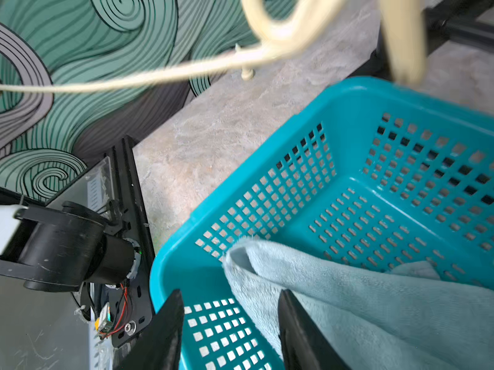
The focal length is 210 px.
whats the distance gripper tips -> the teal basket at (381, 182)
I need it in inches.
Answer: 8.5 inches
